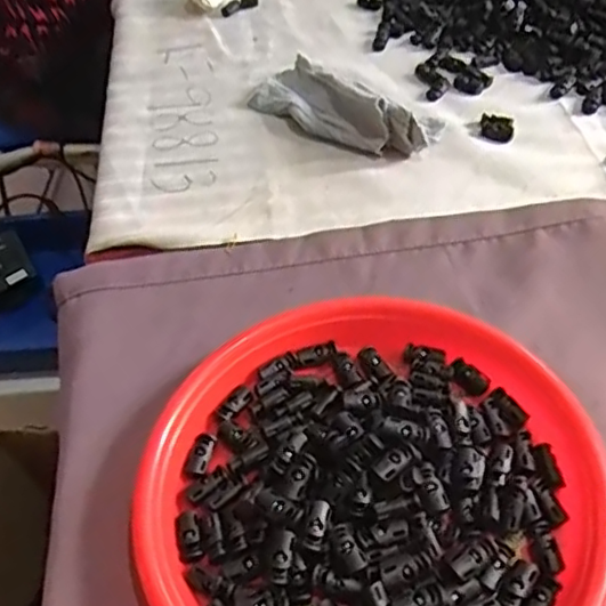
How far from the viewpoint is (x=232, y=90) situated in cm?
68.9

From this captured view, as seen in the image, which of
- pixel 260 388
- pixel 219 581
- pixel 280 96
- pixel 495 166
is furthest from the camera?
pixel 280 96

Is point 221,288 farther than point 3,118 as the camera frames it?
No

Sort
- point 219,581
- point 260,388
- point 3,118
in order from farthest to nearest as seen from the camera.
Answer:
1. point 3,118
2. point 260,388
3. point 219,581

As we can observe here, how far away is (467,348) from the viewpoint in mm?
444

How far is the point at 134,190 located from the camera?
0.602 m

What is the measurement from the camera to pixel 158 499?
1.280 ft

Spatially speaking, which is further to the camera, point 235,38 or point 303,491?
point 235,38

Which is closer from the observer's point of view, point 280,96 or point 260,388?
point 260,388

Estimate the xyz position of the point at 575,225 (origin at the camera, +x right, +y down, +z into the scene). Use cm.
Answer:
(20.1, -5.7, 50.6)

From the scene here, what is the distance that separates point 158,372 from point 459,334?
0.205m

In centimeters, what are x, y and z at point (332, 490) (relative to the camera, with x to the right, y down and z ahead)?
(1.7, 10.5, 37.9)

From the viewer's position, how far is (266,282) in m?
0.516

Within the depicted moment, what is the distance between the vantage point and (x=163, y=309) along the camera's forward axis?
1.656 ft

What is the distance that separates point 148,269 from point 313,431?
0.656 feet

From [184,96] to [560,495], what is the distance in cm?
50.9

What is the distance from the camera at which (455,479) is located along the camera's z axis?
38.1 centimetres

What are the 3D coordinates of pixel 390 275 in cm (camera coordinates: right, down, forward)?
(6.5, -2.0, 50.7)

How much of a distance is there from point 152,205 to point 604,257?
1.175 feet

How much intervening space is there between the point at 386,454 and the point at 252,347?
11.8cm

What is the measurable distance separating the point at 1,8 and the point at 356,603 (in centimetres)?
87.9

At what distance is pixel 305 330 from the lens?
1.495 ft

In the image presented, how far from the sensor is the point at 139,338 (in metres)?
0.488
